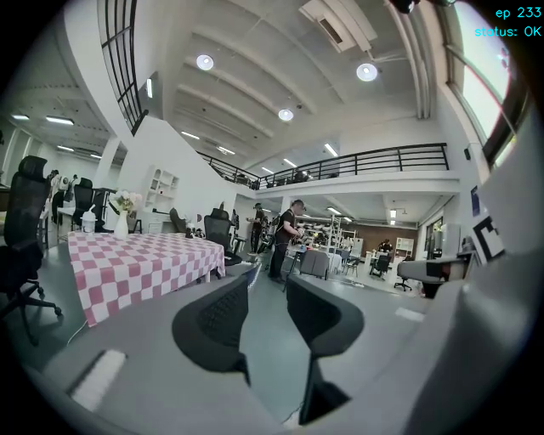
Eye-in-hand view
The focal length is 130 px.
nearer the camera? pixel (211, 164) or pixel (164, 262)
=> Pixel (164, 262)
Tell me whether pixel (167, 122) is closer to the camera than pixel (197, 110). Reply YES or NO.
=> YES
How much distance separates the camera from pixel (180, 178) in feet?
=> 10.9 feet
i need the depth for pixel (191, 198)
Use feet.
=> 12.0 feet
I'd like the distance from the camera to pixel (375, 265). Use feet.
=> 14.1 feet
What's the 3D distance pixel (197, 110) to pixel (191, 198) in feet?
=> 14.9 feet
